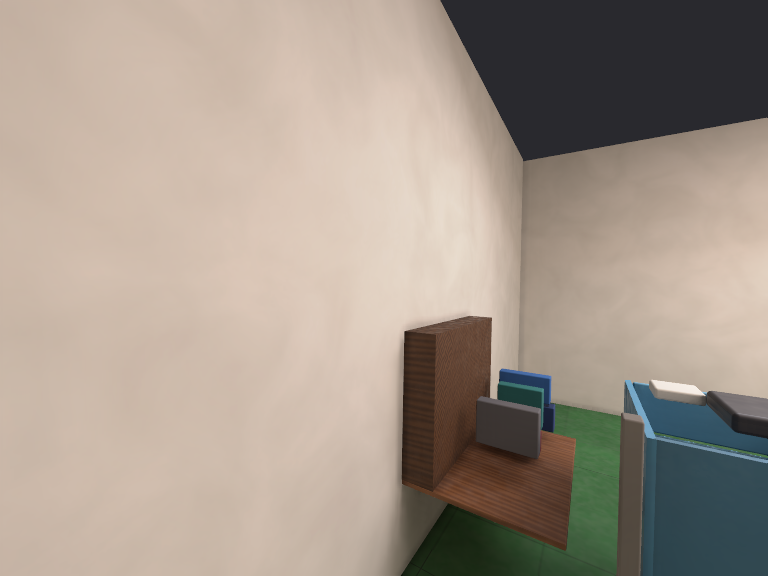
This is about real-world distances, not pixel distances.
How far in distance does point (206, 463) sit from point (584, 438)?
2.679 m

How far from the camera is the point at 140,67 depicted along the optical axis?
1.610ft

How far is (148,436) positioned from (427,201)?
118.6cm

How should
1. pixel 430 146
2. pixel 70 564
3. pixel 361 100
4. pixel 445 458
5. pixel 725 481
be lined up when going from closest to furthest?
1. pixel 70 564
2. pixel 725 481
3. pixel 361 100
4. pixel 445 458
5. pixel 430 146

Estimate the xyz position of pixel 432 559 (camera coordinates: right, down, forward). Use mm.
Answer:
(199, 1116, 1308)

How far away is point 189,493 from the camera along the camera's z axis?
1.857ft

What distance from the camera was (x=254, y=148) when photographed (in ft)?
2.162

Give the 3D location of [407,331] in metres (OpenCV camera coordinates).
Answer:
(0.089, 0.165, 1.206)

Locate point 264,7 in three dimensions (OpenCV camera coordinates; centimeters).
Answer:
(-25.2, -59.2, 67.1)

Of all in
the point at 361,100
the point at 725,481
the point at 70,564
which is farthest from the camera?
the point at 361,100

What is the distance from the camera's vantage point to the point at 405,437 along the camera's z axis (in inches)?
47.68

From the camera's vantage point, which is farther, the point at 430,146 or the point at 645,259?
the point at 645,259

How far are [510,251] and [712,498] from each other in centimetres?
227.8

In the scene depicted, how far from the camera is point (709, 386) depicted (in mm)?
2503

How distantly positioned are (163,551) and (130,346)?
13.98 inches

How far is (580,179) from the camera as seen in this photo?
2.970 metres

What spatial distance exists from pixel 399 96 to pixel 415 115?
0.126 meters

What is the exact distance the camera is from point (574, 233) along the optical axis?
117.96 inches

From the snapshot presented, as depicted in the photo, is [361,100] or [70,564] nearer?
[70,564]

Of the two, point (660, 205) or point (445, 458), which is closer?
point (445, 458)

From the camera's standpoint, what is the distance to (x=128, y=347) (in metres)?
0.486

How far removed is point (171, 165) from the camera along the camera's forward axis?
1.739 feet

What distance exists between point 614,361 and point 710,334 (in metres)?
0.676
